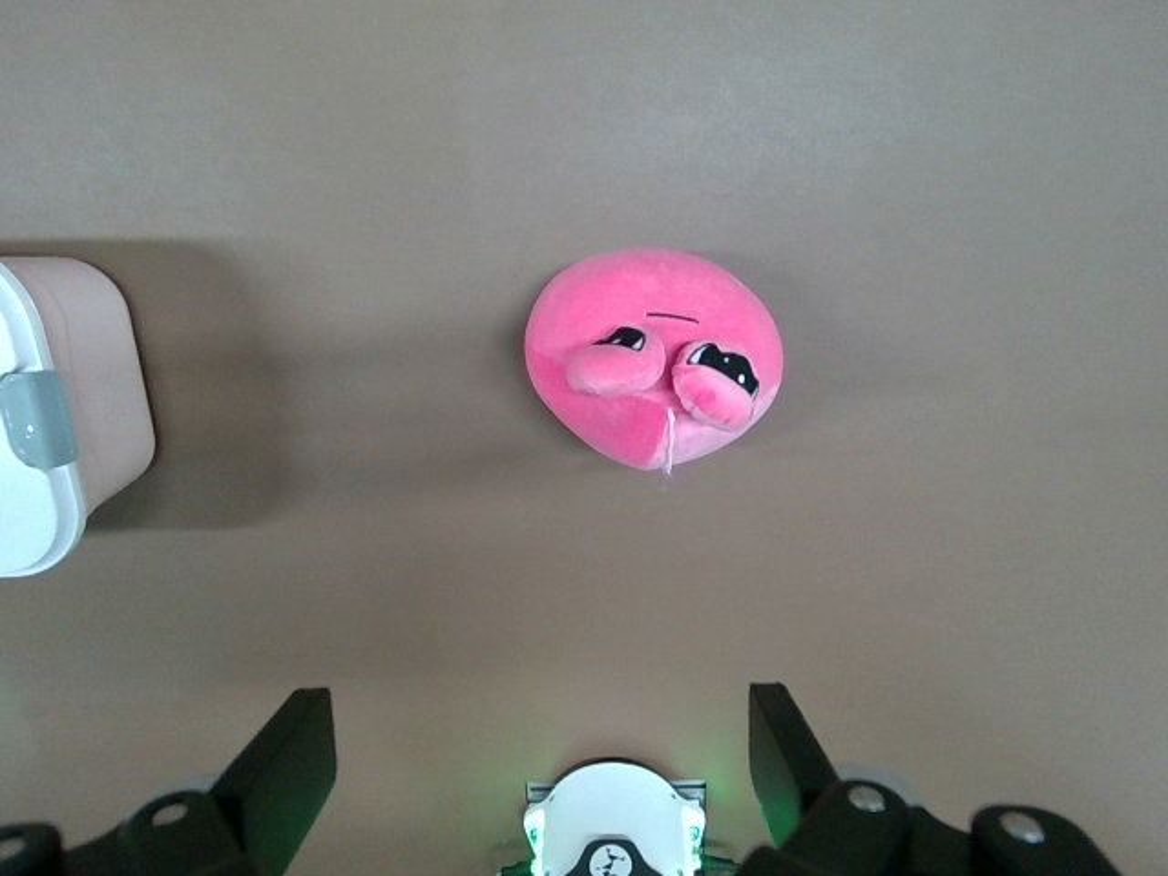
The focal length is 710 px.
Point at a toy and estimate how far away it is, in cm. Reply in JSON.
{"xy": [654, 358], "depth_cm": 41.3}
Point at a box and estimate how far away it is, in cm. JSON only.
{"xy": [62, 429], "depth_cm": 45.4}
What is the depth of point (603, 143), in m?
0.537
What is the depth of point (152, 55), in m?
0.526
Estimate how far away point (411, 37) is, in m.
0.517
